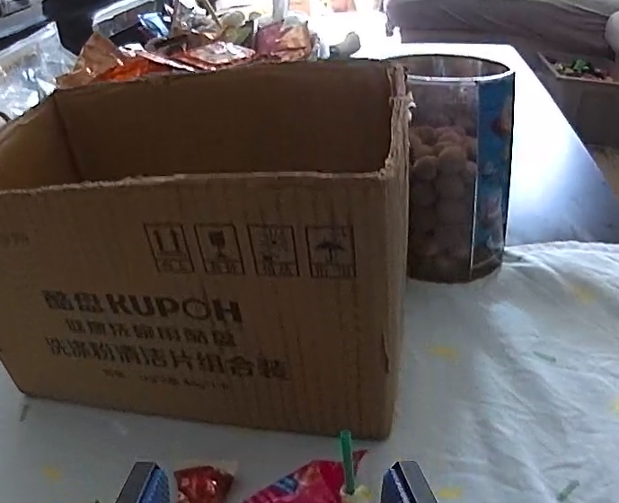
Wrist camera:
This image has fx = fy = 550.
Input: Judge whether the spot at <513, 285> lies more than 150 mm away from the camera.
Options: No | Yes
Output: Yes
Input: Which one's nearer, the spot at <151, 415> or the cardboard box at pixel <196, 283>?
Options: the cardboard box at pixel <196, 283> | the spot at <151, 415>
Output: the cardboard box at pixel <196, 283>
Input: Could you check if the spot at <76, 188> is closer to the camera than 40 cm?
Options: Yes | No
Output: Yes
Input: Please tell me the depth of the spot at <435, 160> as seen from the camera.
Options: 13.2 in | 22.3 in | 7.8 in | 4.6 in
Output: 13.2 in
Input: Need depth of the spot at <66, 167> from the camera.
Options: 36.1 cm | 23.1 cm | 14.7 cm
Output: 36.1 cm
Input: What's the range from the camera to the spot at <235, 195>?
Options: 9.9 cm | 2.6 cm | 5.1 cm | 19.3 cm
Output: 19.3 cm
